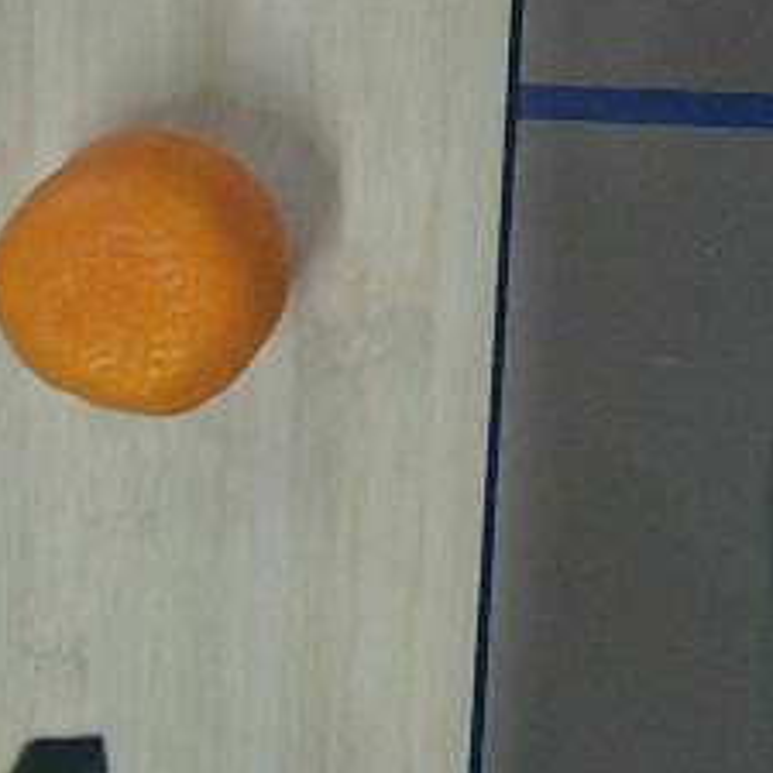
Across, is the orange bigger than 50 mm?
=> yes
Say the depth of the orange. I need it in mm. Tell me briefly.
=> The estimated depth of the orange from the camera is 381 mm.
